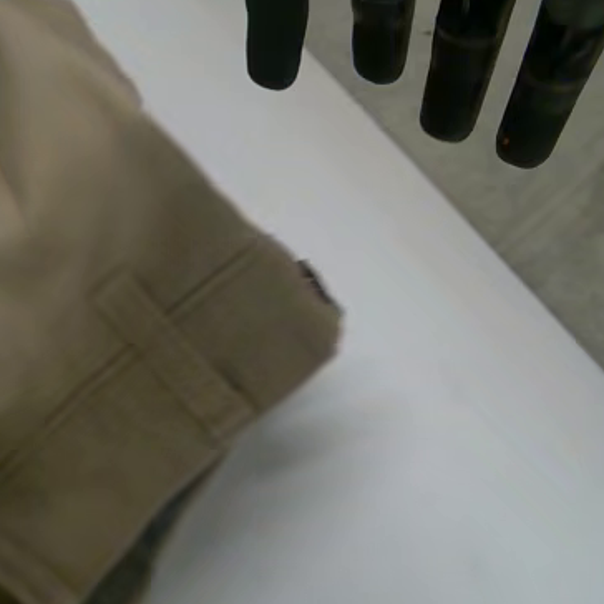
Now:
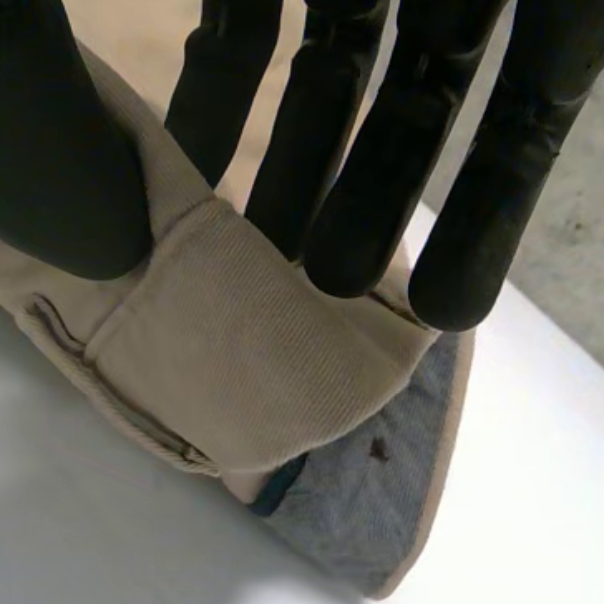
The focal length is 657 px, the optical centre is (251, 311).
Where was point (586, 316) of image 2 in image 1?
out of view
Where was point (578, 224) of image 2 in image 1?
out of view
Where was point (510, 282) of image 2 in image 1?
out of view
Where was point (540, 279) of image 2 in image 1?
out of view
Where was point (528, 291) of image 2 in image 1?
out of view
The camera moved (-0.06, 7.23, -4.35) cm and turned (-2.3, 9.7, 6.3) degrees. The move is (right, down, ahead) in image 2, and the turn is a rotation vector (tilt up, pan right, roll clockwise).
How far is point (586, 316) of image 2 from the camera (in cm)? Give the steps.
Match in image 1: out of view, so can't triangulate
Depth by eye: about 59.6 cm
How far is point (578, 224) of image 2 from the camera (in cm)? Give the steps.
Match in image 1: out of view, so can't triangulate
Depth by eye: about 58.9 cm
